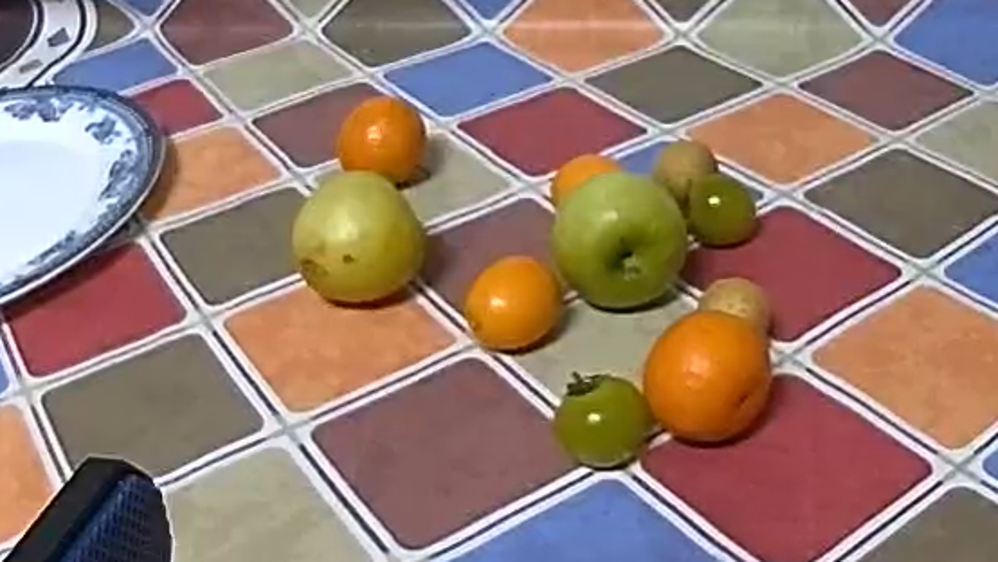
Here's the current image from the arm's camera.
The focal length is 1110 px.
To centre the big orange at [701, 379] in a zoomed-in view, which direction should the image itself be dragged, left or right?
left
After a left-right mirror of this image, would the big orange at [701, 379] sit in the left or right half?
left
